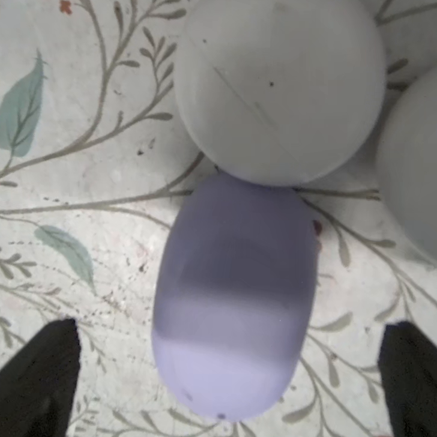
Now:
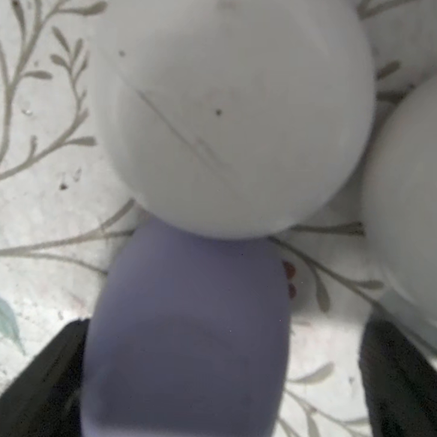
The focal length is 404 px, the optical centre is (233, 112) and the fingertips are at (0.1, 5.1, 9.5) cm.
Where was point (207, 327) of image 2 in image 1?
[257, 245]
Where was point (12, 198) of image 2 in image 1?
[99, 160]
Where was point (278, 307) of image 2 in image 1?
[309, 244]
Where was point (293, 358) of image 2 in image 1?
[318, 306]
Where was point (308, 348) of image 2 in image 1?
[330, 298]
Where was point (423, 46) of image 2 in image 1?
[425, 47]
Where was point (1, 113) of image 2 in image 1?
[98, 92]
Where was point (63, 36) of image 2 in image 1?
[150, 34]
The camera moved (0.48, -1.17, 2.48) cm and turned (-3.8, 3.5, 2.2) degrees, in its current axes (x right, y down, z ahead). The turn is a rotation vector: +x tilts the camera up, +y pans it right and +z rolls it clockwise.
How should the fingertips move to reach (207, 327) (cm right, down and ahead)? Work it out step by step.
Same point in image 1: (257, 245)
Lens distortion: small
Without the rotation = (257, 245) rotated by (3.8, -3.5, -2.2) degrees = (237, 215)
Parallax in y = 215 − 327 = -112 px
Pixels from centre = 215 − 112 = 103 px
Depth = (focal length × move down − pixels from centre × move ahead) / parallax = (404 × (-1.17) − 103 × 2.48) / (-112) = (-472.68 − 255.44) / (-112) = -728.12 / (-112) = 6.5 cm
Right of the camera ≈ -0.4 cm
Down from the camera ≈ 3.2 cm
Offset = (right, down, depth) − fingertips = (-0.4, 3.2, 6.5) − (0.1, 5.1, 9.5) = (-0.5, -1.9, -3.0) cm
Between the fingers? no
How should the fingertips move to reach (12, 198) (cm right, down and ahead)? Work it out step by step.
Same point in image 1: (99, 160)
Lens distortion: small
Without the rotation = (99, 160) rotated by (3.8, -3.5, -2.2) degrees = (73, 139)
Parallax in x = 73 − 12 = 61 px
Pixels from centre = 73 − 233 = -160 px
Depth = (focal length × move right − pixels from centre × move ahead) / parallax = (404 × 0.48 − (-160) × 2.48) / 61 = (193.92 − (-396.8)) / 61 = 590.72 / 61 = 9.7 cm
Right of the camera ≈ -5.3 cm
Down from the camera ≈ 1.9 cm
Offset = (right, down, depth) − fingertips = (-5.3, 1.9, 9.7) − (0.1, 5.1, 9.5) = (-5.4, -3.2, 0.2) cm
Between the fingers? no
